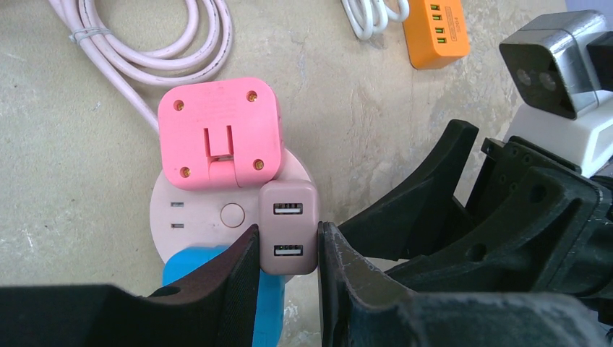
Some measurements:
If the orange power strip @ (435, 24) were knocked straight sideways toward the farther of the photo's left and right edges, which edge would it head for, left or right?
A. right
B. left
B. left
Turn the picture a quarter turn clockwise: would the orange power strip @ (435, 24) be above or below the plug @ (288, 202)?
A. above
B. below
B. below
